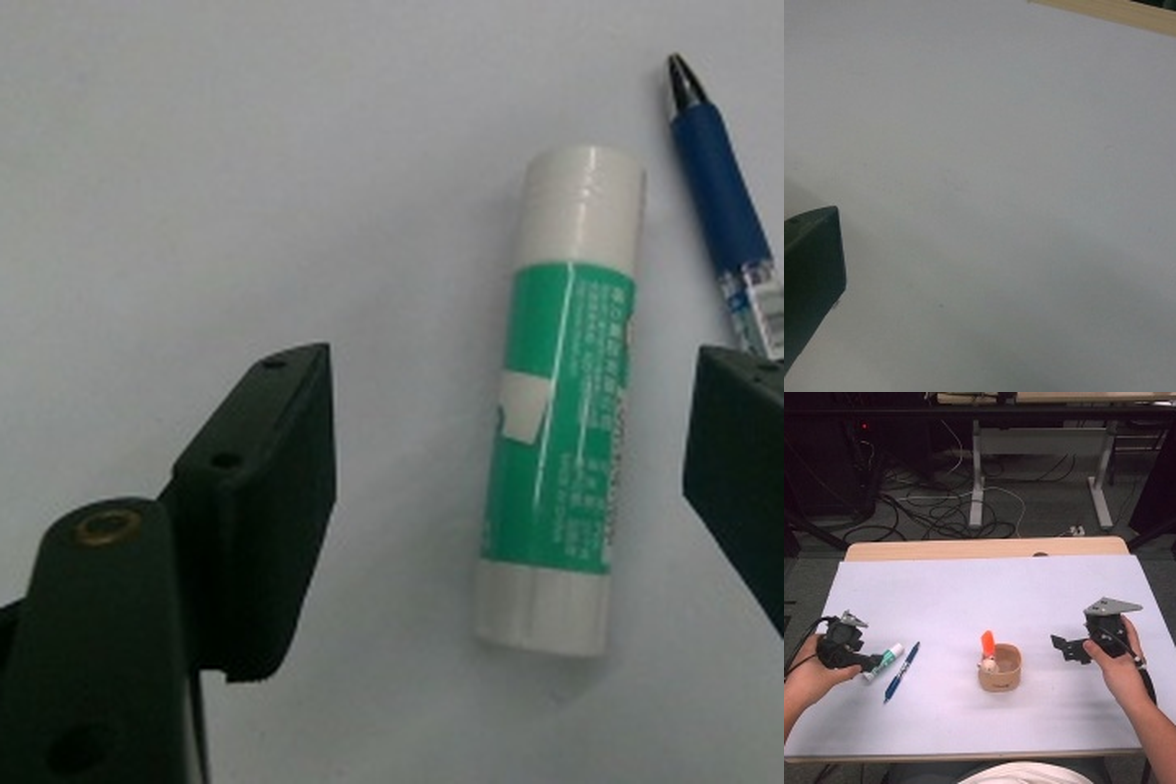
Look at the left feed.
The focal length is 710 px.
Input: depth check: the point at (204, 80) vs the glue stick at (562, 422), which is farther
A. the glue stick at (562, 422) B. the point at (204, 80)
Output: B.
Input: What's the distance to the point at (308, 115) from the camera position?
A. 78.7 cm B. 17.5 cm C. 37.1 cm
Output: B.
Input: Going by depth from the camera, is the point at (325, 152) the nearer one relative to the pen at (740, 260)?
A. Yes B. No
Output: B.
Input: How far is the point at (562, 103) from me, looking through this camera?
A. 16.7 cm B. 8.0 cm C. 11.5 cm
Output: A.
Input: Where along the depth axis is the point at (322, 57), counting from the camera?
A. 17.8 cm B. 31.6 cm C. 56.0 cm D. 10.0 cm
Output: A.
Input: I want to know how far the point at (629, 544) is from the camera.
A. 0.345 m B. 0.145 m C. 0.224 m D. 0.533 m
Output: B.
